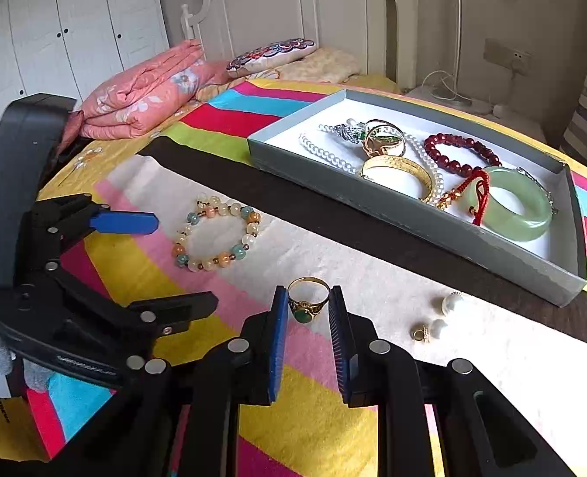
Operator: How far is pixel (310, 336) from me, looking through this camera in centimeters? Digits only.
Robot: 13.7
Operator: What depth does the camera see pixel (225, 326) at in centimeters? Digits only.
Robot: 14.7
Operator: Given 9.3 centimeters, is pixel (481, 133) nearer the camera than that?
Robot: No
Operator: Give me the depth of pixel (259, 299). [centimeters] Digits only.
Robot: 15.7
Operator: Given pixel (188, 352) and pixel (251, 34), return the one closer to the camera.
Robot: pixel (188, 352)
Operator: Along the viewing direction, how far away is pixel (329, 252) in centimeters? Digits only.
Robot: 17.3
Operator: I'm wondering how far pixel (188, 352) is from pixel (481, 133). [centimeters] Digits only.
Robot: 32.8
